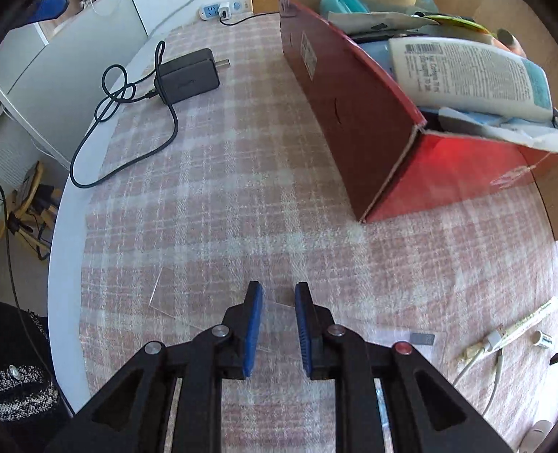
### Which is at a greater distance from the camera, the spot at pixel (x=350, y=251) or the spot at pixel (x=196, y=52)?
The spot at pixel (x=196, y=52).

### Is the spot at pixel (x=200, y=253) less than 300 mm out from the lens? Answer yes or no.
Yes.

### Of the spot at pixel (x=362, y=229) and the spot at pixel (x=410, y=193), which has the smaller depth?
The spot at pixel (x=410, y=193).

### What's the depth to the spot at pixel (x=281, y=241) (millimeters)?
149 mm.

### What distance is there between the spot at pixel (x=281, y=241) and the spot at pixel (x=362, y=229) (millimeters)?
57 mm.

